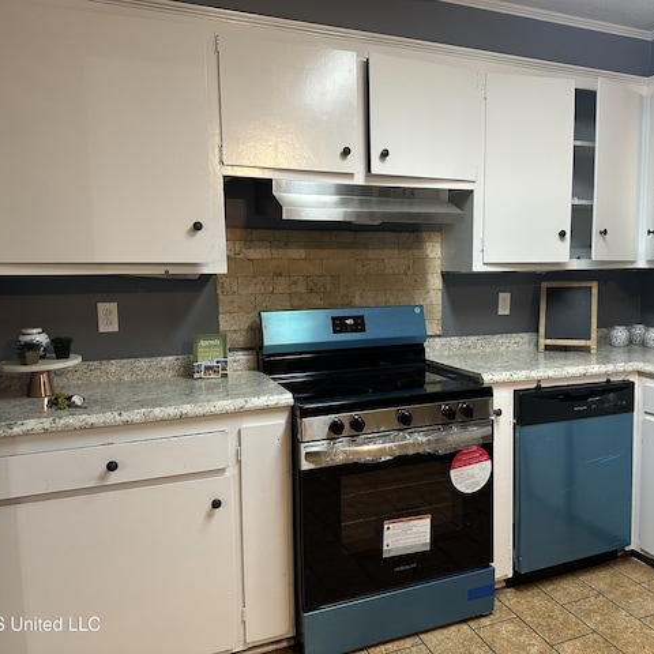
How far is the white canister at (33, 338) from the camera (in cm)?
198.8
